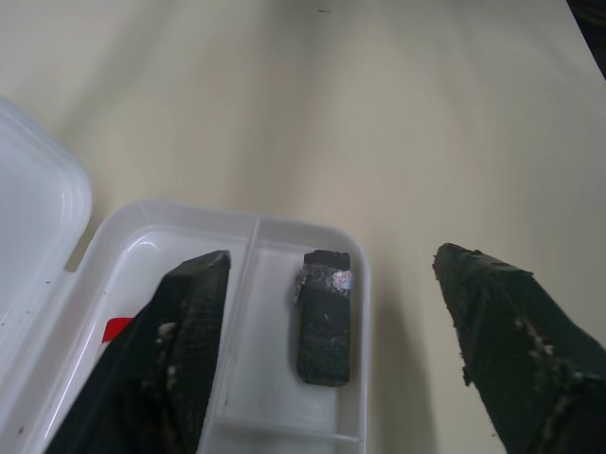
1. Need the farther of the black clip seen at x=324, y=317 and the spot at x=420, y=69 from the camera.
the spot at x=420, y=69
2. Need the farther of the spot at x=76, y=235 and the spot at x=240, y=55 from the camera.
the spot at x=240, y=55
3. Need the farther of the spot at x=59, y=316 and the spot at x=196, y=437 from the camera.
the spot at x=59, y=316
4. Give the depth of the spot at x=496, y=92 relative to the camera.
20.3 centimeters
